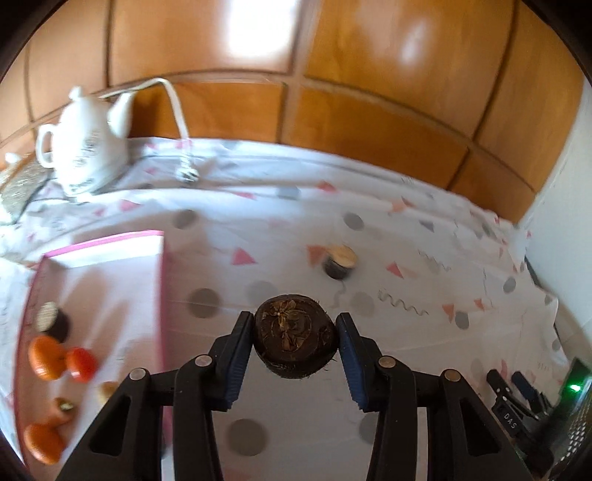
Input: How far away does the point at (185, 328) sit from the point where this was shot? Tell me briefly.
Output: The distance between the lens and the point at (185, 328) is 17.2 centimetres.
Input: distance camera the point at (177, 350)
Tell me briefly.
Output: In this image, the depth of the point at (177, 350) is roughly 15.8 centimetres.
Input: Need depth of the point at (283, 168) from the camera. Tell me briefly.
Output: The point at (283, 168) is at a depth of 34.9 centimetres.
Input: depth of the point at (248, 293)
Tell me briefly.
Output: The point at (248, 293) appears at a camera distance of 20.9 centimetres.
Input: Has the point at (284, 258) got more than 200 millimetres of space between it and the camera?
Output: Yes
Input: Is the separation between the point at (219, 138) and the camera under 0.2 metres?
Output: No
